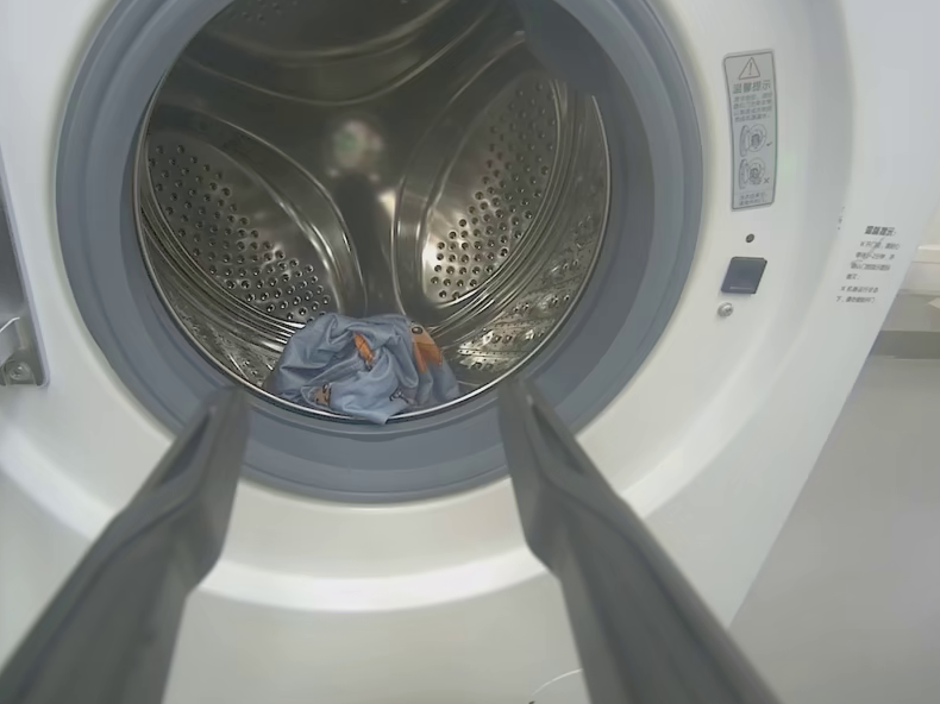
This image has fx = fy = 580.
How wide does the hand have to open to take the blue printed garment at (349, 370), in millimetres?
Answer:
Around 82mm across.
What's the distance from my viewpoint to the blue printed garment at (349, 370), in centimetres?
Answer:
Approximately 44.6cm.
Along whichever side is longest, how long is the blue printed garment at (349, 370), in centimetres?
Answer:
I'd say 14.1cm.
